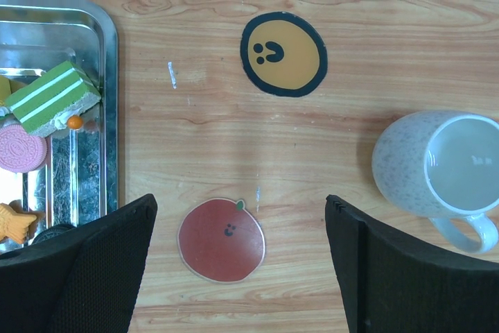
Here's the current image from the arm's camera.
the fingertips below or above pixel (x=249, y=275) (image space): above
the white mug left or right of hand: right
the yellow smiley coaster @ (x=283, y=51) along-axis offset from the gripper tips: 19.7 cm
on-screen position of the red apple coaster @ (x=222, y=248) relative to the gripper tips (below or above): below
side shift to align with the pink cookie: 20.8 cm to the left
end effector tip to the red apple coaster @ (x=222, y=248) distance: 16.1 cm
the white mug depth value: 28.9 cm
